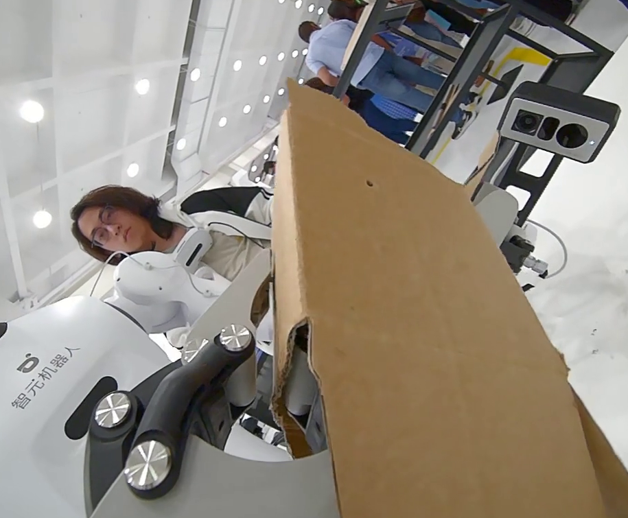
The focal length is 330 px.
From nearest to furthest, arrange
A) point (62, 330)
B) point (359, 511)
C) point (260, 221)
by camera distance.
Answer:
point (359, 511), point (62, 330), point (260, 221)

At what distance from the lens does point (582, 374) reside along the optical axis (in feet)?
1.075

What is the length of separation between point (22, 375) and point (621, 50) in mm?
859

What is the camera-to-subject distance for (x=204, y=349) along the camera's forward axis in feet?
0.271

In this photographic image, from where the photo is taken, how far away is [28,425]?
0.280 m

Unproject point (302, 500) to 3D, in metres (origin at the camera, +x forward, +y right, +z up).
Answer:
(0.056, -0.002, -0.041)

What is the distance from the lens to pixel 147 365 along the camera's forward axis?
1.278ft

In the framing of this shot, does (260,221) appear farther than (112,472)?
Yes

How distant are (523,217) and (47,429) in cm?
47.8

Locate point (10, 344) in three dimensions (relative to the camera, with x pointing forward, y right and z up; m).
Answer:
(0.333, -0.339, -0.097)

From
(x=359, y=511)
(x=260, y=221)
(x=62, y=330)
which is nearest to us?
(x=359, y=511)

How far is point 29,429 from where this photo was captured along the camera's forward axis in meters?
0.280

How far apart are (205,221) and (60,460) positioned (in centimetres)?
70.0

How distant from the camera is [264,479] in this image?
58mm

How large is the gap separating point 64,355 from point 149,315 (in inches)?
8.51

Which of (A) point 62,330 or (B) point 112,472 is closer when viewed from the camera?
(B) point 112,472

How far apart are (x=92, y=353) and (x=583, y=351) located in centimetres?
51.5

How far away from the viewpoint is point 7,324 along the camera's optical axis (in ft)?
1.237

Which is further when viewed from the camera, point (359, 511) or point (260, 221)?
point (260, 221)

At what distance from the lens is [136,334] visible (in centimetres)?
40.6

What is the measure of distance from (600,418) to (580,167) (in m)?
0.329

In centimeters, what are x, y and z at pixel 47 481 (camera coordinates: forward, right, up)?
(27.5, -24.2, -20.4)

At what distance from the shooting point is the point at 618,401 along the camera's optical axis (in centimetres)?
28.5
